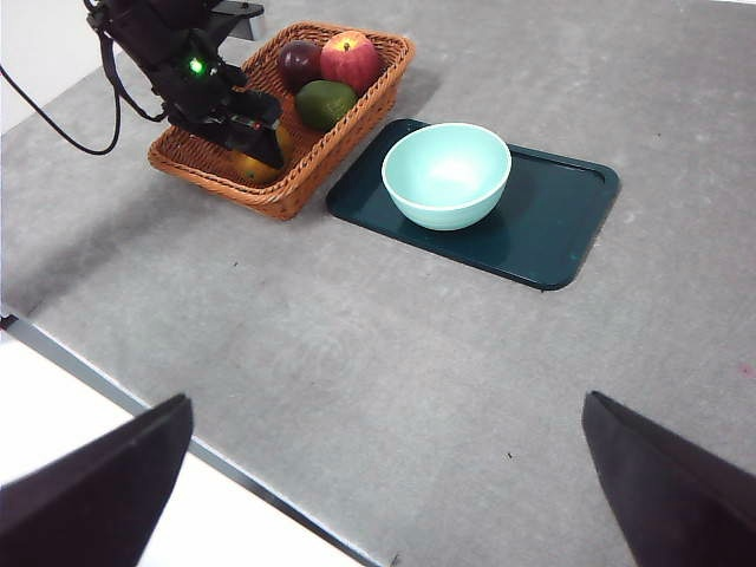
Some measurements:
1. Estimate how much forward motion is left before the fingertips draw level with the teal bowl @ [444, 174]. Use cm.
44.4 cm
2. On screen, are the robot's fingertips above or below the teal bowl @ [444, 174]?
below
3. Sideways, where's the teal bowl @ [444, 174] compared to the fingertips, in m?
0.059 m to the right
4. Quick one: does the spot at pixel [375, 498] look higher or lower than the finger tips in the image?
lower
